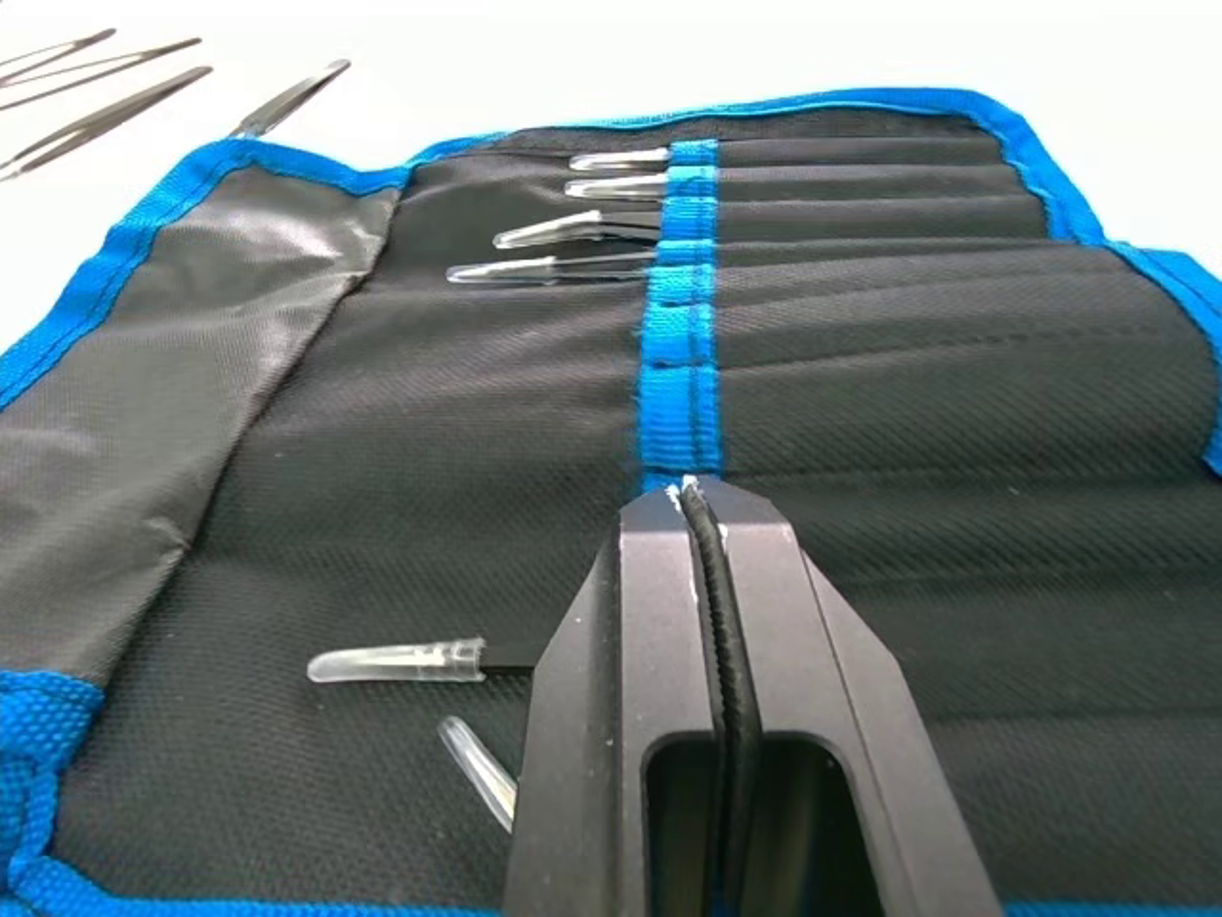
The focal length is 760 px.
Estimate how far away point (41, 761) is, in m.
0.103
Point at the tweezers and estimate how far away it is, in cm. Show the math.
Location: (596, 224)
Edge pixels: (502, 231), (659, 224)
Apparent size = sqrt((659 - 502)**2 + (231 - 224)**2) = 157 px
True size ~ 3.9 cm
Distance from the camera = focal length * true size / apparent size = 760 * 3.9 / 157 = 18.9 cm
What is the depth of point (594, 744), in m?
0.059
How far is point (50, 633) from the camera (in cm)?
11.6
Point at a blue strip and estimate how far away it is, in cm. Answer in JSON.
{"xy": [680, 425], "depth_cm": 12.4}
